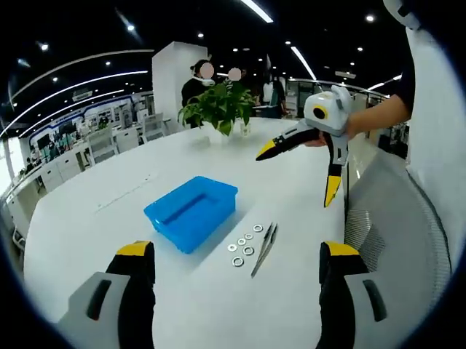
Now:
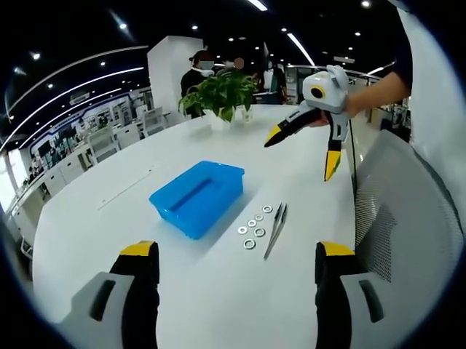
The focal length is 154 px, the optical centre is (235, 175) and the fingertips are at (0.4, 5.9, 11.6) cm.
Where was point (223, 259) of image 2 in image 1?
[213, 275]
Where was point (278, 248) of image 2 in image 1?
[266, 266]
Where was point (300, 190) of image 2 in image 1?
[292, 210]
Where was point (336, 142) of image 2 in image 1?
[336, 166]
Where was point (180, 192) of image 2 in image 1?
[175, 205]
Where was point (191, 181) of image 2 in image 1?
[185, 195]
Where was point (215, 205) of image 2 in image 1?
[207, 221]
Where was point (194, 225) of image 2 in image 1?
[187, 239]
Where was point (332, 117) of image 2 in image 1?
[332, 139]
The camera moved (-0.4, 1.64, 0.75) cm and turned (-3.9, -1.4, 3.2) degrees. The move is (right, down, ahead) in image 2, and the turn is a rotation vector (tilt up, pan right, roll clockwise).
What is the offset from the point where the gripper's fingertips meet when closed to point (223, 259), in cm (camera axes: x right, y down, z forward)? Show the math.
Same point in image 1: (213, 275)
Lens distortion: too large to triangulate
Estimated depth ~ 19.9 cm
Right of the camera ~ -1.7 cm
Down from the camera ~ 12.3 cm
Offset = (right, down, depth) - fingertips = (-1.7, 12.3, 19.9) - (0.4, 5.9, 11.6) = (-2.1, 6.4, 8.3) cm
If I closed now, would that point be between the fingertips? no
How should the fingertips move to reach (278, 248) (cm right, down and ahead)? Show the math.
Same point in image 1: (266, 266)
Lens distortion: too large to triangulate
Estimated depth ~ 20.5 cm
Right of the camera ~ 6.3 cm
Down from the camera ~ 10.9 cm
Offset = (right, down, depth) - fingertips = (6.3, 10.9, 20.5) - (0.4, 5.9, 11.6) = (5.9, 5.0, 8.9) cm
If I closed now, would that point be between the fingertips? no
